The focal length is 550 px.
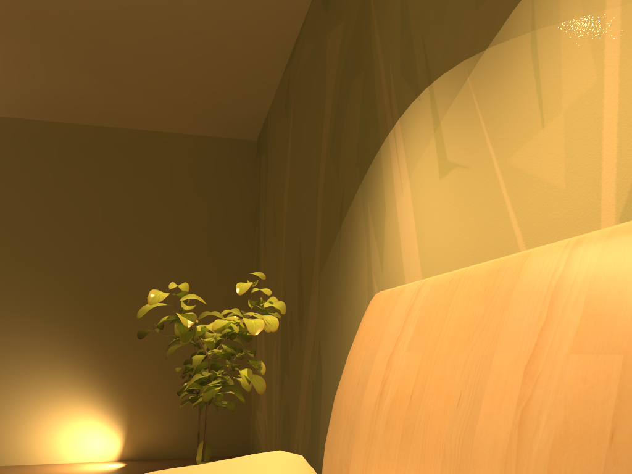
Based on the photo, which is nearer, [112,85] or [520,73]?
[520,73]

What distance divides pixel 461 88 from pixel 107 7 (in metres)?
2.21

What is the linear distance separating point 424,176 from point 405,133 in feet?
0.60

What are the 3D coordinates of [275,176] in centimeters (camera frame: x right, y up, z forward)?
(-25, 38, 343)

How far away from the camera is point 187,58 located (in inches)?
125

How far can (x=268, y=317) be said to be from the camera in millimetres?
1313

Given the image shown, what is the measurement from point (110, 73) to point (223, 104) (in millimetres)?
755

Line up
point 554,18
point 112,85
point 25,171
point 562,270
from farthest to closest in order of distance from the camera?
point 25,171
point 112,85
point 554,18
point 562,270

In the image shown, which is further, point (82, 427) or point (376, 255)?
point (82, 427)

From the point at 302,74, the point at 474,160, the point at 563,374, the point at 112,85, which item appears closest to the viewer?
the point at 563,374

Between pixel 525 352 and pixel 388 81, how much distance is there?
107 cm

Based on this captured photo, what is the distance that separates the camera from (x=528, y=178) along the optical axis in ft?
2.98

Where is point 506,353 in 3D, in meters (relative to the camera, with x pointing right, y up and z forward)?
(0.25, -0.15, 0.72)

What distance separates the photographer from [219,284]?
413 cm

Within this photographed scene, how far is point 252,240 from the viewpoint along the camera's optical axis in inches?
168

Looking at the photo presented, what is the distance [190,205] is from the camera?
4.19 m

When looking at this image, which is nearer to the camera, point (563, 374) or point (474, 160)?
point (563, 374)

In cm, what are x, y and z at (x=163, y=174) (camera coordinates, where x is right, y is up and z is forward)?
(-117, 47, 419)

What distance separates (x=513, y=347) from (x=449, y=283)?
297 mm

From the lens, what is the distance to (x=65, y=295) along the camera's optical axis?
385 centimetres

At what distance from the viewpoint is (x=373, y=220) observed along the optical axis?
1633 mm

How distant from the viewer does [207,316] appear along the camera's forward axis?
13.3ft

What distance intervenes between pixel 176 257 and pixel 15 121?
1522 millimetres
